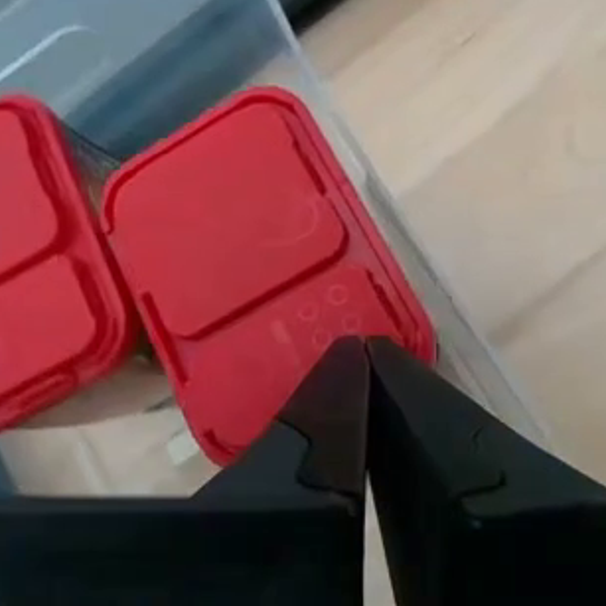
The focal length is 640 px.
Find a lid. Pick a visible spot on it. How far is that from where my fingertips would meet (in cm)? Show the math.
Where the fingertips would meet: pixel (358, 374), depth ≈ 11.0 cm
Lid: pixel (257, 263), depth ≈ 11.3 cm
Forward = object depth − fingertip depth = 11.3 − 11.0 = 0.3 cm
Right of the fingertips ≈ -1.7 cm
Down from the fingertips ≈ -1.9 cm
Straight-line distance = √(forward² + right² + down²) = √(0.3² + (-1.7)² + (-1.9)²) = 2.6 cm
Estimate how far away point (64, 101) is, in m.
0.166
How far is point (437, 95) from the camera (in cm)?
19.6
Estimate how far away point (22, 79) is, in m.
0.154
